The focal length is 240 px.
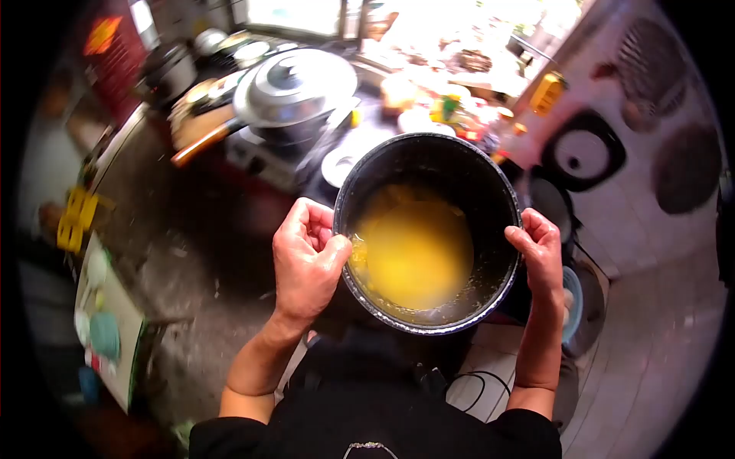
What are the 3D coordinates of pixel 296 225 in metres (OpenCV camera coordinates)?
(-0.072, -0.002, 0.204)

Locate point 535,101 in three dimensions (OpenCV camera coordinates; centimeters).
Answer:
(47.1, -37.4, 49.9)

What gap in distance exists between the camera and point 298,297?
0.619 ft

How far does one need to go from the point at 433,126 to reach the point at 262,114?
1.679 ft

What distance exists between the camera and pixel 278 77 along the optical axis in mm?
502

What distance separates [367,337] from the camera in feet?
2.909

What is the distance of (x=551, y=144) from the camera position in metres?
0.541

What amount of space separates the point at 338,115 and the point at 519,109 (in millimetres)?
580

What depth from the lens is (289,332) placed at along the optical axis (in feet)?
0.646

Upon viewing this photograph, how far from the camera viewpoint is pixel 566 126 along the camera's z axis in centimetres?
48.1

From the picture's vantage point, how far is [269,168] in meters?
0.592

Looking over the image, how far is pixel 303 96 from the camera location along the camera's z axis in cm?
53.1

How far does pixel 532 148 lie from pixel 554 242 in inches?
20.51

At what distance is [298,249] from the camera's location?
0.648ft

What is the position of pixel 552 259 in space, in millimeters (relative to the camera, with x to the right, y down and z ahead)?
(213, 38, 223)

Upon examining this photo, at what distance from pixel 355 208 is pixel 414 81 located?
1.904 ft
